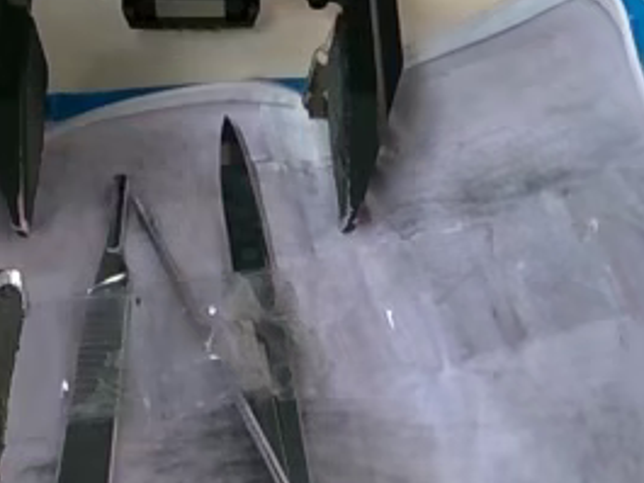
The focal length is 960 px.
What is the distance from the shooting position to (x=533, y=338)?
0.207 meters

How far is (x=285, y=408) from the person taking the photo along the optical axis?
0.636ft

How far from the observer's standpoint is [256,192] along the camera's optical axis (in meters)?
0.229

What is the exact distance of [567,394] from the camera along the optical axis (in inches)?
7.85

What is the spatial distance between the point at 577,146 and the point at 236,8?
0.099m

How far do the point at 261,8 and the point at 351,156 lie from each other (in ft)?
0.281

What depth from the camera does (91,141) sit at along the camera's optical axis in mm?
236

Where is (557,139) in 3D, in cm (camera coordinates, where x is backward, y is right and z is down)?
(-23.7, 5.7, -2.5)

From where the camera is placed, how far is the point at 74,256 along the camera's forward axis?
0.214 meters

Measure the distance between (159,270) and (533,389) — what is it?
8.5 centimetres

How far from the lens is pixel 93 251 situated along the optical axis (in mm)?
215

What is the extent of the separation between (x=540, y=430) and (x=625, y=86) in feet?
0.321

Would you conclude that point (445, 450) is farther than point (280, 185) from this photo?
No

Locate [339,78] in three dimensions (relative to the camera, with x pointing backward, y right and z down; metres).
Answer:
(-0.236, 0.004, -0.040)

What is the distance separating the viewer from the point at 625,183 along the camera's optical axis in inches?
9.03

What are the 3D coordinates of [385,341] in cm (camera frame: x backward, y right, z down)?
(-20.3, 1.3, 2.1)

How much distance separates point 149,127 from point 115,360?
6.9 cm

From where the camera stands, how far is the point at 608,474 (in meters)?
0.189

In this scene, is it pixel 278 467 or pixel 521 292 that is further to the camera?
pixel 521 292

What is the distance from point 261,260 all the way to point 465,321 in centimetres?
4.7
